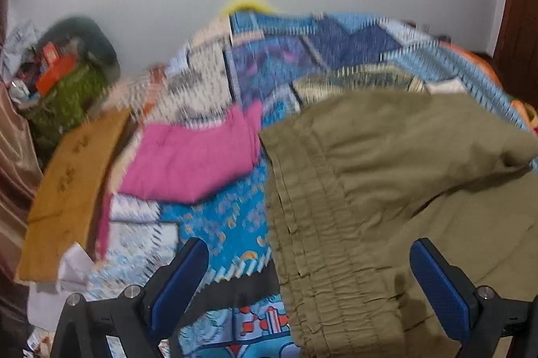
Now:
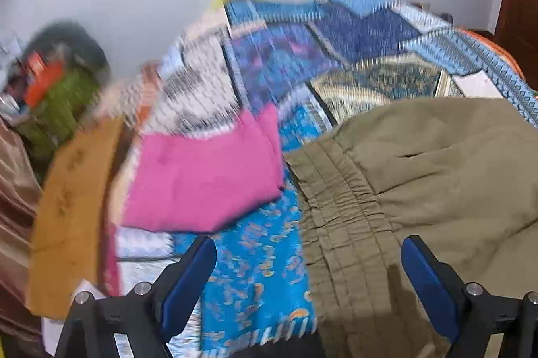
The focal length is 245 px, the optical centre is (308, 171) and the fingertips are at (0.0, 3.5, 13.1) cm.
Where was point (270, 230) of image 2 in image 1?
[241, 195]
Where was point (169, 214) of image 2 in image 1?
[160, 186]
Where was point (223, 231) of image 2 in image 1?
[205, 204]
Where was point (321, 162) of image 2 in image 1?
[285, 134]
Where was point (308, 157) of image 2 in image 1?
[276, 132]
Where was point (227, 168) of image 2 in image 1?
[214, 151]
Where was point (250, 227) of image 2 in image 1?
[226, 196]
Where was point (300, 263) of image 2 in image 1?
[259, 214]
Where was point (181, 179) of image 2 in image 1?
[174, 159]
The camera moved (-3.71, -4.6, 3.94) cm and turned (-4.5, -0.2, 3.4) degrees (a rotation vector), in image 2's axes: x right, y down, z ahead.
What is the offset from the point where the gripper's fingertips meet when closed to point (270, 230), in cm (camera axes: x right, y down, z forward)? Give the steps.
Match in image 1: (241, 195)
Lens distortion: small
With the camera's turn undone = (241, 195) rotated by (4.5, 0.2, -3.4) degrees = (243, 180)
Parallax in y = 180 - 230 = -50 px
Pixels from centre = 180 - 171 = 9 px
Depth = (focal length * move down - pixels from centre * move ahead) / parallax = (245 * (-4.6) - 9 * 3.94) / (-50) = (-1127 - 35.46) / (-50) = -1162.46 / (-50) = 23.2 cm
Right of the camera ~ -3.7 cm
Down from the camera ~ 5.8 cm
From the fingertips = (right, down, depth) - fingertips = (-3.7, 5.8, 23.2) - (0.0, 3.5, 13.1) = (-3.7, 2.3, 10.1) cm
Is that point where the fingertips would close? no
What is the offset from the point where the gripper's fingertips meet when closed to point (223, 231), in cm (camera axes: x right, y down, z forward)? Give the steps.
Match in image 1: (205, 204)
Lens distortion: small
With the camera's turn undone = (205, 204) rotated by (4.5, 0.2, -3.4) degrees = (208, 190)
Parallax in y = 190 - 231 = -41 px
Pixels from centre = 190 - 171 = 19 px
Depth = (focal length * move down - pixels from centre * move ahead) / parallax = (245 * (-4.6) - 19 * 3.94) / (-41) = (-1127 - 74.86) / (-41) = -1201.86 / (-41) = 29.3 cm
Right of the camera ~ -10.8 cm
Down from the camera ~ 7.8 cm
From the fingertips = (right, down, depth) - fingertips = (-10.8, 7.8, 29.3) - (0.0, 3.5, 13.1) = (-10.8, 4.3, 16.2) cm
Is that point where the fingertips would close? no
